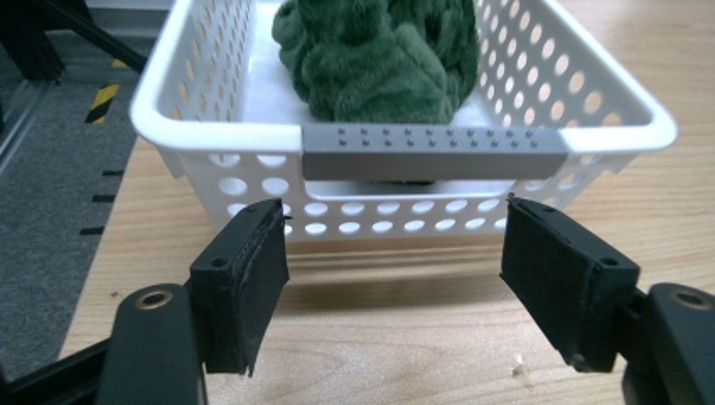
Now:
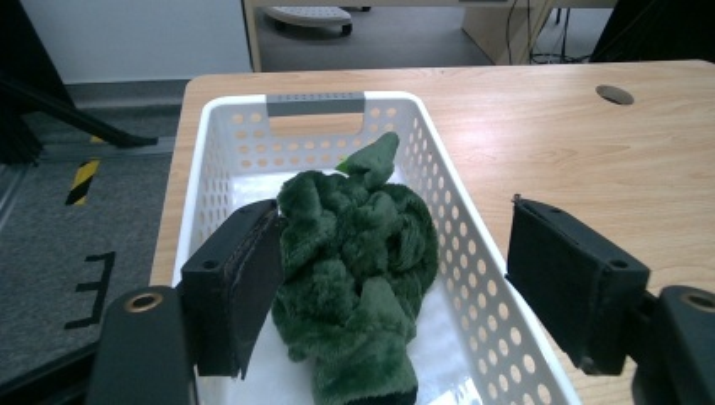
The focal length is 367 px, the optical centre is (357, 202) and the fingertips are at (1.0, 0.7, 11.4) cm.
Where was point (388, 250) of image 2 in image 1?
[427, 33]
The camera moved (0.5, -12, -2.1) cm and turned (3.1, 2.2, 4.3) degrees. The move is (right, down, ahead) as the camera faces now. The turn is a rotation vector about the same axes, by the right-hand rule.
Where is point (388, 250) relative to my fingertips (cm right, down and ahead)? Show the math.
Same point in image 1: (427, 33)
Lens distortion: small
With the camera's turn undone = (427, 33) rotated by (-3.1, -2.2, -4.3) degrees = (399, 53)
Disparity in y = 53 - 250 = -197 px
Pixels from centre = 53 - 202 = -149 px
Depth = (focal length · move down - pixels from centre · move ahead) / disparity = (367 · (-12) - (-149) · (-2.1)) / (-197) = (-4404 - 312.9) / (-197) = -4716.9 / (-197) = 23.9 cm
Right of the camera = (x - centre x) · depth / focal length = (388 - 357) · 23.9 / 367 = 2.0 cm
Down from the camera = (y - centre y) · depth / focal length = (250 - 202) · 23.9 / 367 = 3.1 cm
From the fingertips = (right, down, depth) - fingertips = (2.0, 3.1, 23.9) - (1.0, 0.7, 11.4) = (1.0, 2.4, 12.5) cm
Between the fingers? no
